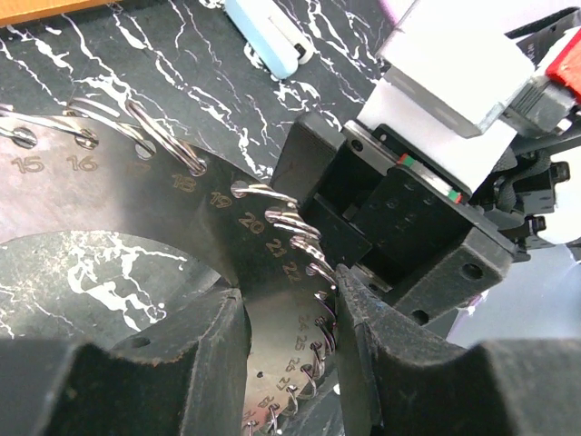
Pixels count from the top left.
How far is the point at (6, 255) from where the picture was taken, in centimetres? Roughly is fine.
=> 29 centimetres
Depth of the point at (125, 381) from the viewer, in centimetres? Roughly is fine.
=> 5 centimetres
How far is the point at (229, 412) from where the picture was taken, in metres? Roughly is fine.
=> 0.10 metres
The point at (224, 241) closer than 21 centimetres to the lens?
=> yes
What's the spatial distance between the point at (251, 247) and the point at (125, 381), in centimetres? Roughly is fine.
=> 7 centimetres
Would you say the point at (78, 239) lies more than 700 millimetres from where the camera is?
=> no
